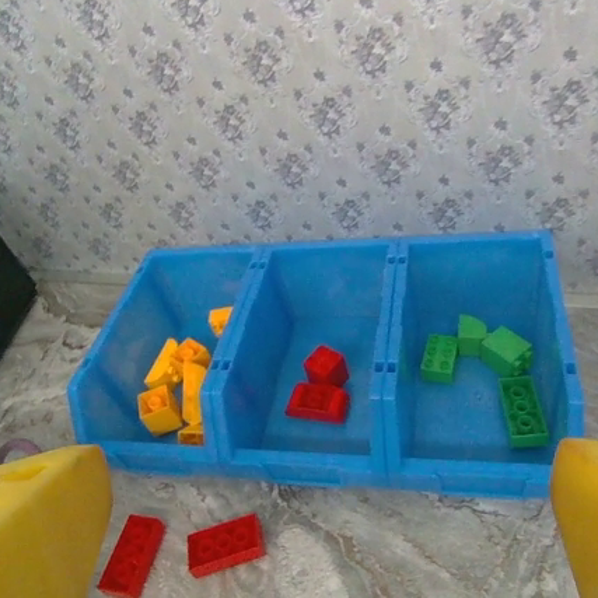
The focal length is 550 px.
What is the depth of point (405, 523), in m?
0.47
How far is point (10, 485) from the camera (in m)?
0.07
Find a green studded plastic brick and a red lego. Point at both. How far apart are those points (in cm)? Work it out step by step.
Green studded plastic brick: at (521, 405), depth ≈ 51.1 cm
Red lego: at (219, 548), depth ≈ 46.8 cm
Offset across the image ≈ 29.7 cm
Depth offset = 51.1 − 46.8 = 4.3 cm
Distance = √(offset across the image² + depth offset²) = √(29.7² + 4.3²) = 30.0 cm
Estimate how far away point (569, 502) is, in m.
0.09
